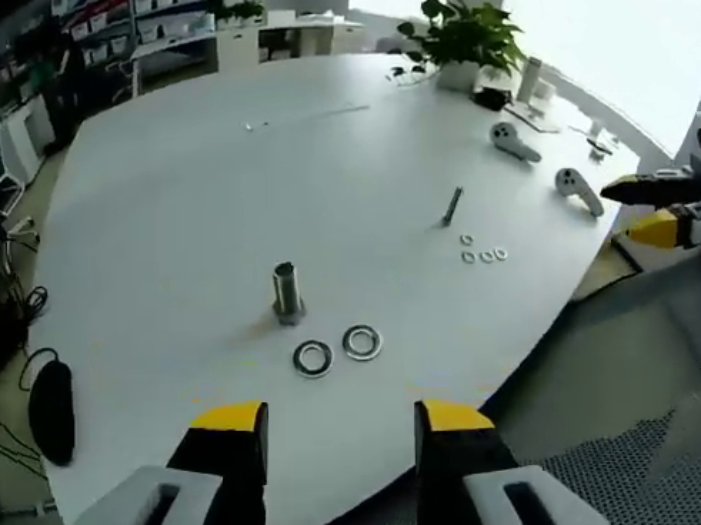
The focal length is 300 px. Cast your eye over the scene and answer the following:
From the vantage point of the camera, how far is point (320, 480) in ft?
0.62

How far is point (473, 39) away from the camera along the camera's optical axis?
0.68m

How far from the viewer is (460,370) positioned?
0.26 meters

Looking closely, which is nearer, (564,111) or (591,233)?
(591,233)

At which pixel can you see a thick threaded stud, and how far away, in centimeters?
[286, 291], 24.4 centimeters

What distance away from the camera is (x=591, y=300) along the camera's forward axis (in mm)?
288

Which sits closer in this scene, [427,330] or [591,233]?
[427,330]

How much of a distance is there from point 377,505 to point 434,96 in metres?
0.93

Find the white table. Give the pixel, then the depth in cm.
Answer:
(214, 194), 39.1 cm

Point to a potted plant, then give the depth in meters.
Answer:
(471,37), 0.674 meters

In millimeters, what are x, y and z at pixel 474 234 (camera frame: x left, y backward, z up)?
(-167, -382, 38)

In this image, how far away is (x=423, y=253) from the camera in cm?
34.9

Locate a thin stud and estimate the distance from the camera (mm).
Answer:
[451, 206], 365 mm

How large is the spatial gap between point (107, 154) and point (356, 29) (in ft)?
10.33

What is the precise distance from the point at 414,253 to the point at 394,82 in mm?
737

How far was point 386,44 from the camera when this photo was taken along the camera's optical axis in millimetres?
2658

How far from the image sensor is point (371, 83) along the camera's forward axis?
2.585 ft

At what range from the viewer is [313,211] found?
1.244 ft

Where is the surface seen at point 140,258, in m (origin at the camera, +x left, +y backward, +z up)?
(0.257, -0.306, 0.006)

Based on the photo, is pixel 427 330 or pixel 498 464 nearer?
pixel 498 464

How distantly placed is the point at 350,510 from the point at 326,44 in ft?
11.82
